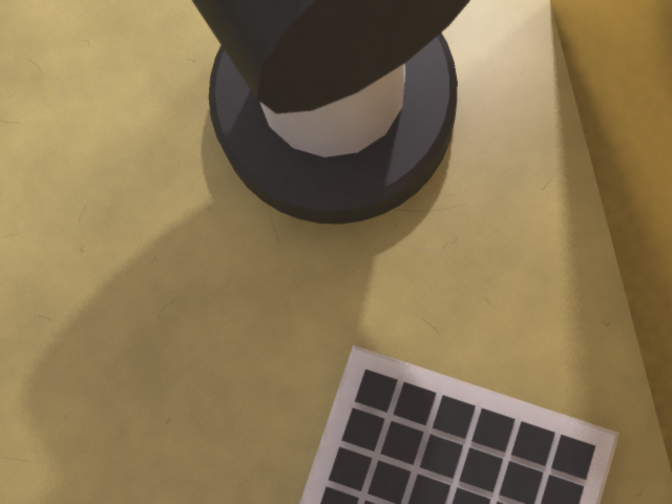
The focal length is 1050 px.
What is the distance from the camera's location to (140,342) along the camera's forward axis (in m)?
0.52

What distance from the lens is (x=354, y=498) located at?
0.48 m

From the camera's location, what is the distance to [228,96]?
508 millimetres

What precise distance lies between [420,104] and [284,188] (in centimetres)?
7.7

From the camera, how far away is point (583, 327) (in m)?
0.51

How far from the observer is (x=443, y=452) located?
48.3 centimetres

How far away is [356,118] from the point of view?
0.45 metres

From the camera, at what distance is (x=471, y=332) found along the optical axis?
511 millimetres

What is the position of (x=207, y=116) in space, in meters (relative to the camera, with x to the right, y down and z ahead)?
(-0.067, -0.071, 0.544)

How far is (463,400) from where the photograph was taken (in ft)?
1.61

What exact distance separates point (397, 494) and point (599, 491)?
92 mm

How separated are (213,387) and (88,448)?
6.7 centimetres

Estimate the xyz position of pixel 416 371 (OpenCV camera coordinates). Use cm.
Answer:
(3.8, 5.6, 49.5)

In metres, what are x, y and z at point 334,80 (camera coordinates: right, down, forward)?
(-0.001, -0.059, 0.359)

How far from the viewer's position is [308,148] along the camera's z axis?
493mm

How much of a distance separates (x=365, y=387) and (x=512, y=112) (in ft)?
0.53
